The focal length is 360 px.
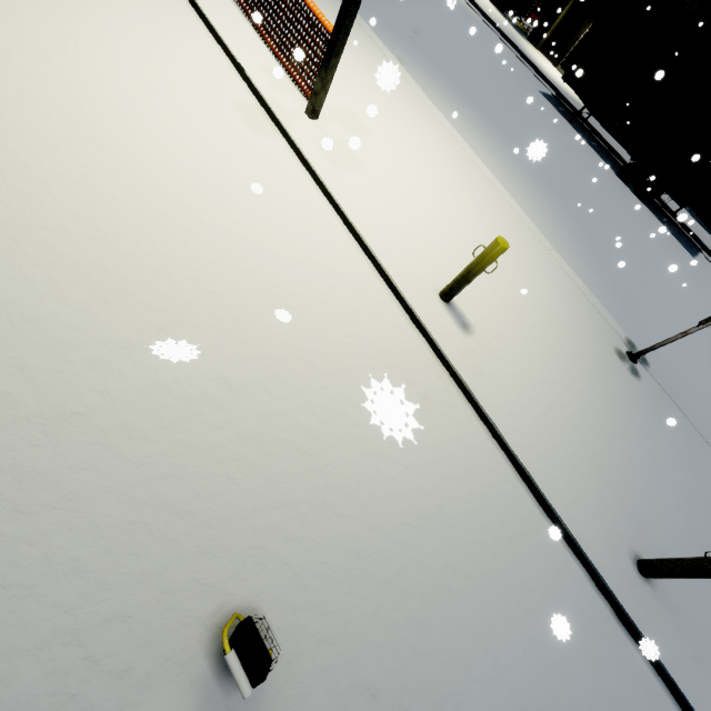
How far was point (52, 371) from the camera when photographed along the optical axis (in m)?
2.76

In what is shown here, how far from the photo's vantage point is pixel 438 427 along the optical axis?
425 cm

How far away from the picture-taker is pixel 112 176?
3.86 meters

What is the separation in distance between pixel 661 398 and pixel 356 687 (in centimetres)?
765

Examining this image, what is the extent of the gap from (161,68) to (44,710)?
6964 millimetres

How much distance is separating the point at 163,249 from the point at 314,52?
4.65m

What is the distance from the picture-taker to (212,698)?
7.55 feet

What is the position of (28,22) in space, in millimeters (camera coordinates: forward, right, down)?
(4383, -4034, -4102)

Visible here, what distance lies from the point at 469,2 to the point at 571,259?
21787mm

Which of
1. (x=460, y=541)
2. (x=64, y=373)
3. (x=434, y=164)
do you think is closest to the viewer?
(x=64, y=373)

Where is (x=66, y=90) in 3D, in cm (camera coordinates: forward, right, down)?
(414, -337, -308)

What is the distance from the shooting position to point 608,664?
148 inches

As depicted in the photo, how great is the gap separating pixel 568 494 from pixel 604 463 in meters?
1.17

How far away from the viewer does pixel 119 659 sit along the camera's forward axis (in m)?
2.20

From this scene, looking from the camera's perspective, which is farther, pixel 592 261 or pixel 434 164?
pixel 592 261

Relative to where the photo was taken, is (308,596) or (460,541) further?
(460,541)

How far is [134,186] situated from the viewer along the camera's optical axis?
394 centimetres

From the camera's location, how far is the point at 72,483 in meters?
2.49

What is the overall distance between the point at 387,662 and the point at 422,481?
5.04ft

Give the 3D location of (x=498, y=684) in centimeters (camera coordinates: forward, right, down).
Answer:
(315, 126, 292)

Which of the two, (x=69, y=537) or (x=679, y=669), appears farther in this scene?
(x=679, y=669)

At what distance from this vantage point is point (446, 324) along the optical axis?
501cm

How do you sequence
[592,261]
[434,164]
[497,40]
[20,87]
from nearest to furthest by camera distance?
[20,87], [434,164], [592,261], [497,40]
